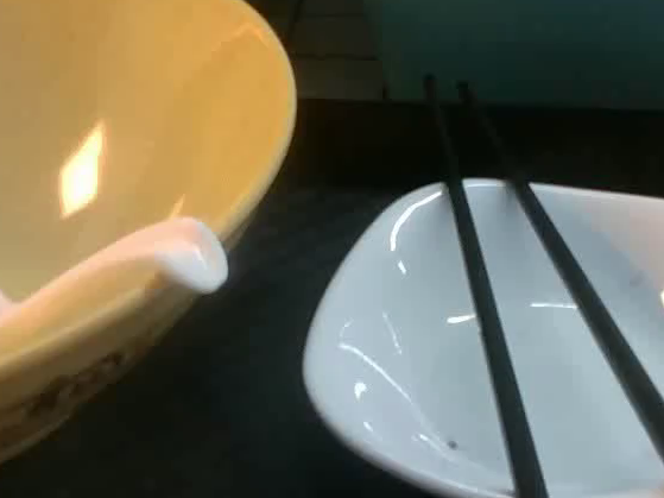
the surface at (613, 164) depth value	35.0 centimeters
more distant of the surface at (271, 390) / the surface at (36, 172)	the surface at (36, 172)
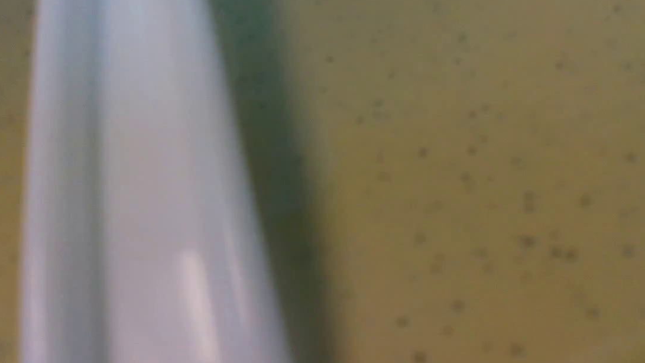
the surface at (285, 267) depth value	9.6 centimeters
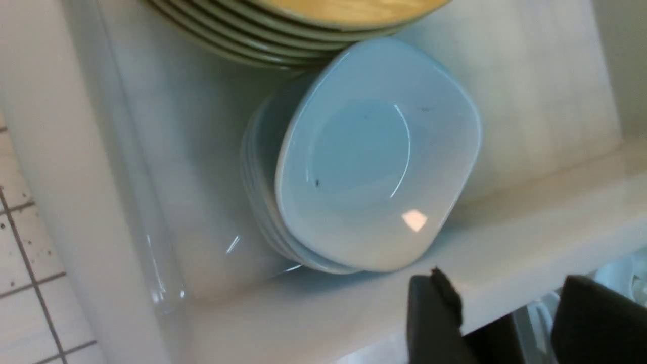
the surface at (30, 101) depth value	16.8 centimeters
